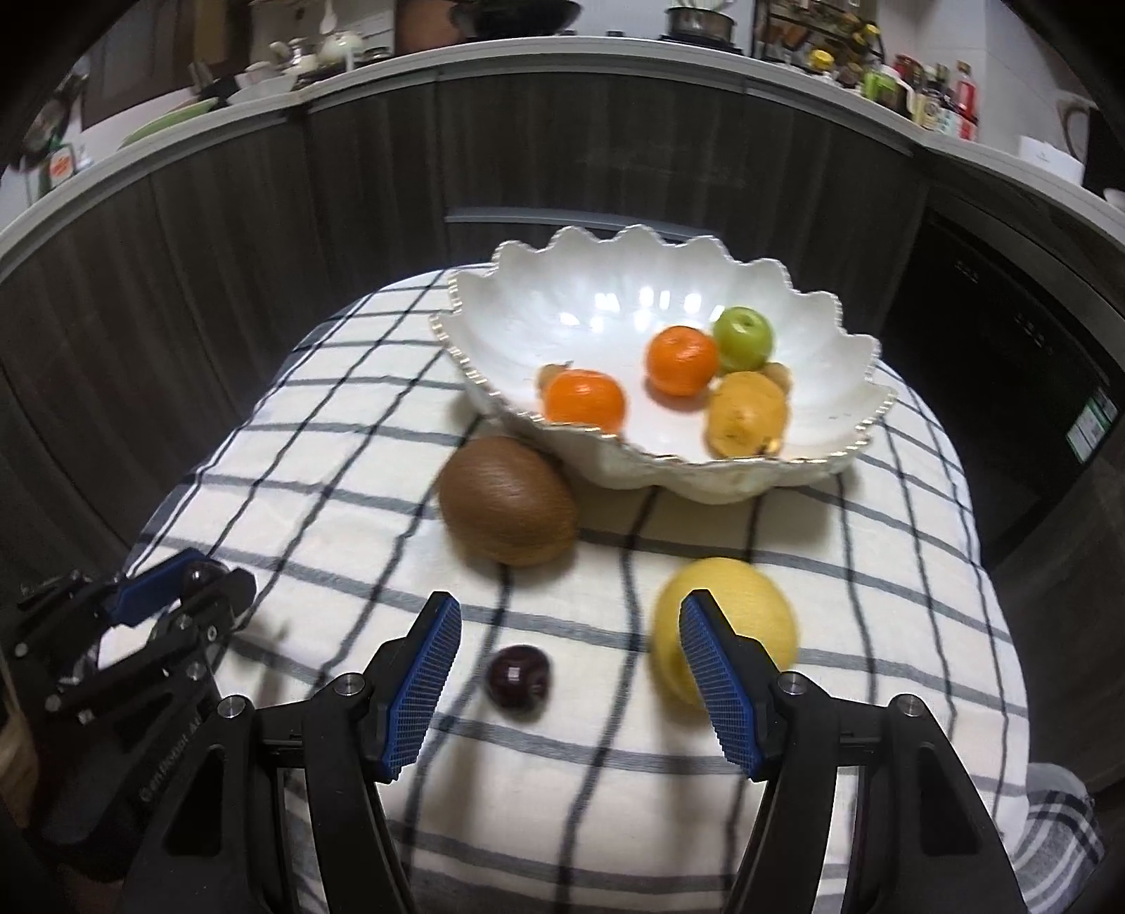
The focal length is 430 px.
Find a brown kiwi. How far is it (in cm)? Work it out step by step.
Pixel: (505, 503)
Edge pixels: (453, 454), (560, 554)
Size in the image = √((560 - 453)² + (554 - 454)²) = 146 px
Real size ≈ 6.2 cm
Distance = focal length × real size / size in the image = 430 × 6.2 / 146 = 18.3 cm
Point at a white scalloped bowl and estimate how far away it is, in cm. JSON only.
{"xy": [583, 299], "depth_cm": 33.2}
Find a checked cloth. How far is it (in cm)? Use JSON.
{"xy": [611, 801], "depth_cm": 13.1}
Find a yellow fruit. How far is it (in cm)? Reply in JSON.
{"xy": [747, 410], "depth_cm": 21.7}
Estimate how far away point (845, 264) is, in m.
0.68
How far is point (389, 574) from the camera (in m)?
0.19
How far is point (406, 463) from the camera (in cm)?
23.8
